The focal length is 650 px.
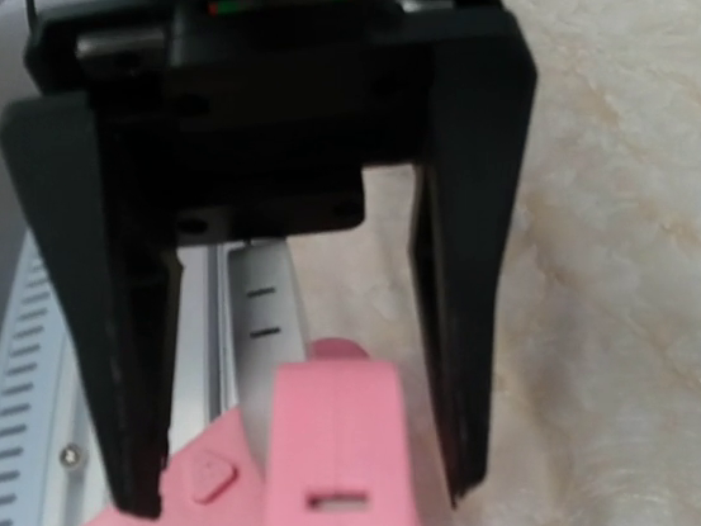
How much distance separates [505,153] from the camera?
112 mm

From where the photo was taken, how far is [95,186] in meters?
0.108

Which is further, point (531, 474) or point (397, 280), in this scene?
point (397, 280)

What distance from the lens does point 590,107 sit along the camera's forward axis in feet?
1.026

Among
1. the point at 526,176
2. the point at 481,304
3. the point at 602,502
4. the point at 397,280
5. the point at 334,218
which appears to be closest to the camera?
the point at 481,304

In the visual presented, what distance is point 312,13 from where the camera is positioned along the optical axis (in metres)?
0.118

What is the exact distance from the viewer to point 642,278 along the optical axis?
239mm

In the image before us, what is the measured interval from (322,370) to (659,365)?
173 millimetres

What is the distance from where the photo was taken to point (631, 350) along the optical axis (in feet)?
0.723

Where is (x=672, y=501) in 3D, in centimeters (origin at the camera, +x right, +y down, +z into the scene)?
(10.0, 7.4, 18.3)

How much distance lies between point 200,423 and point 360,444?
176 millimetres

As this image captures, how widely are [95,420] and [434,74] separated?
0.086 meters

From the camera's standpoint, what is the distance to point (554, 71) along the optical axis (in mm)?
339

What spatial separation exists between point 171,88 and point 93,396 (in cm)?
5.8

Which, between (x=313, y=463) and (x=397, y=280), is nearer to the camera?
(x=313, y=463)

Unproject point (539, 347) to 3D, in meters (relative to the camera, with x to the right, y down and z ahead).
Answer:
(0.069, 0.031, 0.230)

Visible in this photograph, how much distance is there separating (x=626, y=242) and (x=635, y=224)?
0.011 meters

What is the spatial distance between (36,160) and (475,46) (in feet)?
0.270

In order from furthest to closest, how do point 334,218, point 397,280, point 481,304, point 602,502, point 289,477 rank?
point 397,280 > point 602,502 > point 334,218 > point 481,304 > point 289,477

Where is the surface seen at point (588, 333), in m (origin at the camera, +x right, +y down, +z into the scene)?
(0.087, 0.026, 0.229)

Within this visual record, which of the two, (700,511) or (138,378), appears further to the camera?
(700,511)

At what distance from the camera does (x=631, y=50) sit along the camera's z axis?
13.35 inches

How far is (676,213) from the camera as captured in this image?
0.842ft
